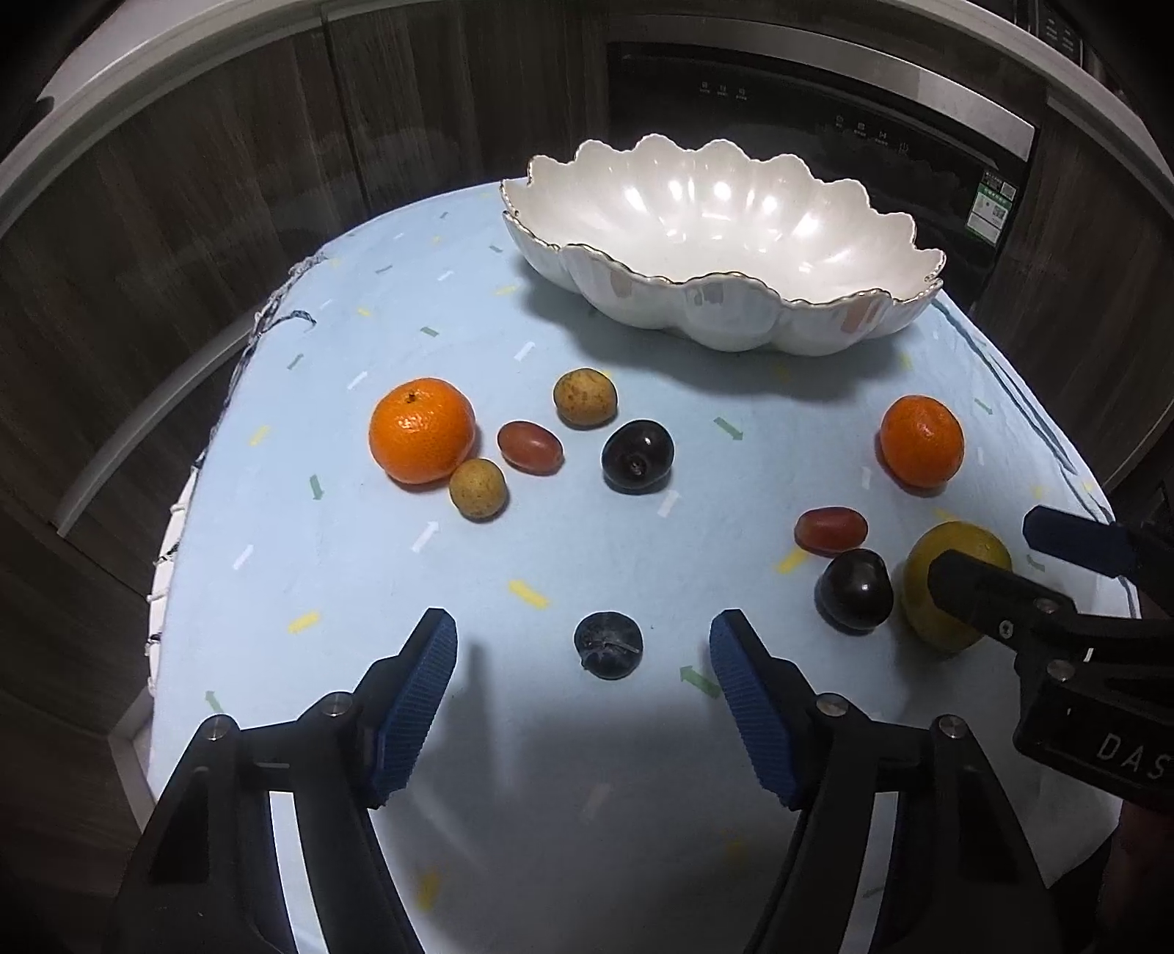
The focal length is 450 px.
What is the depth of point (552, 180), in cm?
27.0
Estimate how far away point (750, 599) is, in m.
0.150
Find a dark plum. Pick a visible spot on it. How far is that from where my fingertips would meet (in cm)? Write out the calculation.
Where the fingertips would meet: at (580, 615), depth ≈ 13.1 cm
Dark plum: at (637, 455), depth ≈ 16.6 cm
Ahead = object depth - fingertip depth = 16.6 - 13.1 = 3.5 cm
Right of the fingertips ≈ 2.1 cm
Down from the fingertips ≈ -5.1 cm
Total distance = √(ahead² + right² + down²) = √(3.5² + 2.1² + (-5.1)²) = 6.5 cm
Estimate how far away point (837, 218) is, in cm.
26.3
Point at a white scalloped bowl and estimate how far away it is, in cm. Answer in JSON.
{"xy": [715, 243], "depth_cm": 29.3}
